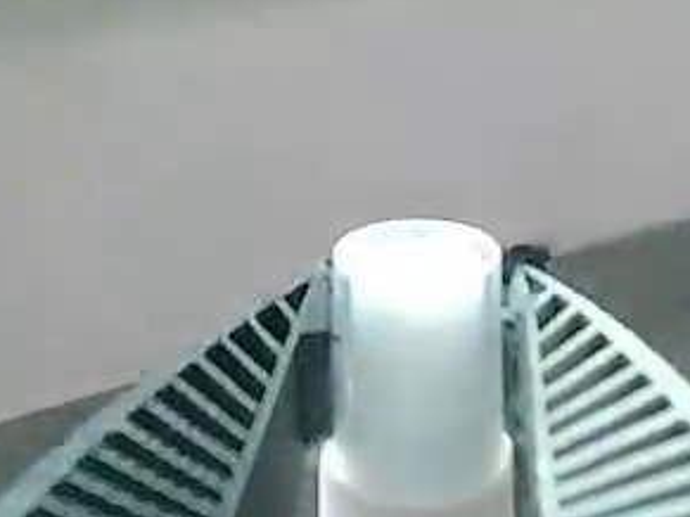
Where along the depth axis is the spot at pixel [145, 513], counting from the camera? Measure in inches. The spot at pixel [145, 513] sits about 3.9 in away.
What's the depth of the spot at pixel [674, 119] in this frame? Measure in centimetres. Roughly 66.4 cm.
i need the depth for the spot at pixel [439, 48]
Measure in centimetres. Approximately 54.8 cm.
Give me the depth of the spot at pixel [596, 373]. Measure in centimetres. Its depth is about 11.1 cm.
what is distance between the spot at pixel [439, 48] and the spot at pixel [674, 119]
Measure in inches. Around 7.8 in, point to point.
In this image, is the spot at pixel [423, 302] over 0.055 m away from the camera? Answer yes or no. Yes
